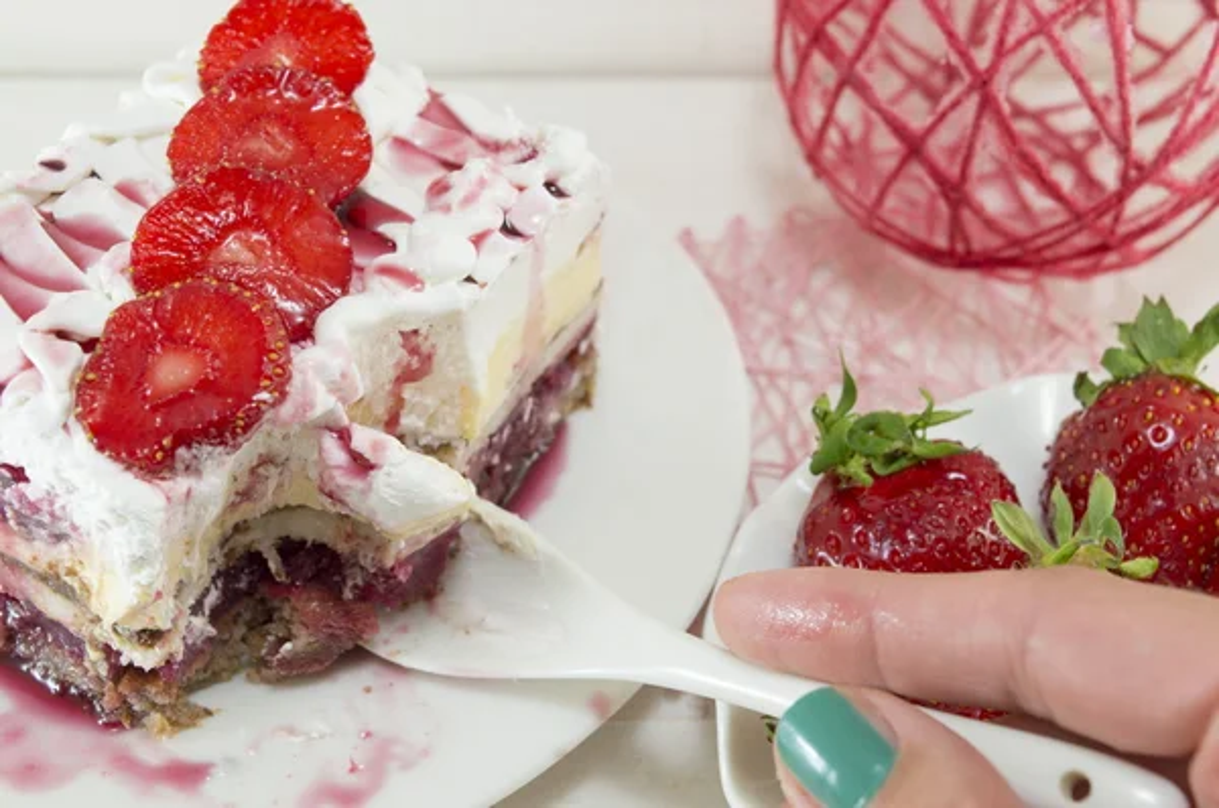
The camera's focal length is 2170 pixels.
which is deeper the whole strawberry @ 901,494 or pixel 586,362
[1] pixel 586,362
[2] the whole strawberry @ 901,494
1
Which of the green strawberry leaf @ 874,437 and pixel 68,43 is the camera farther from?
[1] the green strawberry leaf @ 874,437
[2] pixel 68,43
2
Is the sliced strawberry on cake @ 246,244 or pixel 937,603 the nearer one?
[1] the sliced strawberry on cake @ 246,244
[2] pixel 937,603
2
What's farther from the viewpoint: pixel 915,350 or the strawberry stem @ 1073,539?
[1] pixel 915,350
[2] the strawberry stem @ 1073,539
1
